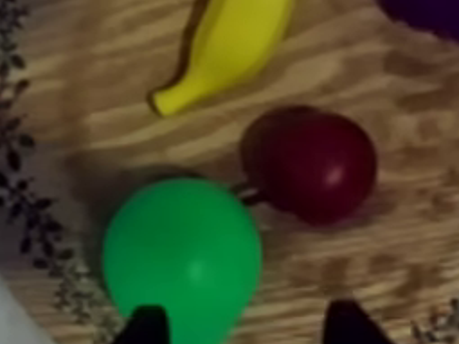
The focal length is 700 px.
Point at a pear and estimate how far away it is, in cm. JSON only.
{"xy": [180, 253], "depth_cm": 28.5}
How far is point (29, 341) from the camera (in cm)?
32.8
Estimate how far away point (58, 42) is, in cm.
30.4
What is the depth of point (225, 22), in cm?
29.3
